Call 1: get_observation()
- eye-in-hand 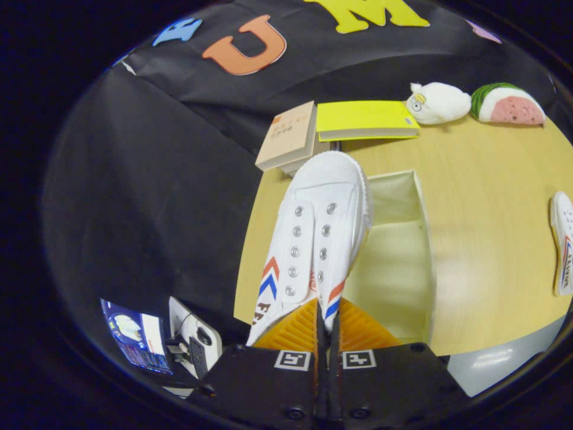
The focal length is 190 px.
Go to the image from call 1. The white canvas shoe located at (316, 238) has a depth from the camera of 13.0 centimeters.
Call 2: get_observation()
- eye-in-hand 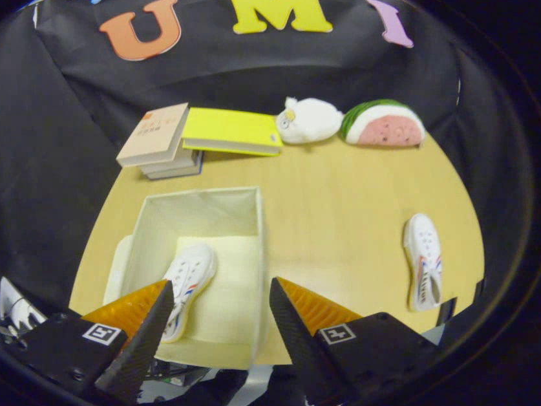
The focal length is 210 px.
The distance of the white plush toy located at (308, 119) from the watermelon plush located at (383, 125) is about 21.6 centimeters.
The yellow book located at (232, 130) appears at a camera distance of 50.3 centimeters.
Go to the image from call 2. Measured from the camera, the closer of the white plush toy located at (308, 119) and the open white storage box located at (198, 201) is the open white storage box.
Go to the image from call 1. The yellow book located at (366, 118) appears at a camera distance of 38.0 centimeters.
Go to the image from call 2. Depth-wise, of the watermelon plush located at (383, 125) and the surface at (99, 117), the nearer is the watermelon plush located at (383, 125).
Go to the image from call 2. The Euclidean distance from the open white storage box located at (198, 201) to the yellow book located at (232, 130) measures 28.7 centimeters.
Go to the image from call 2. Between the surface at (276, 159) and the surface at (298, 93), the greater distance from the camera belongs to the surface at (298, 93).
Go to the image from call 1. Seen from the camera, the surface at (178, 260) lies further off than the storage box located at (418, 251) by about 48.6 centimeters.
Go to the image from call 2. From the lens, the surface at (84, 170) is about 63.0 centimeters away.
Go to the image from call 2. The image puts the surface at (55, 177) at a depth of 48.1 centimeters.
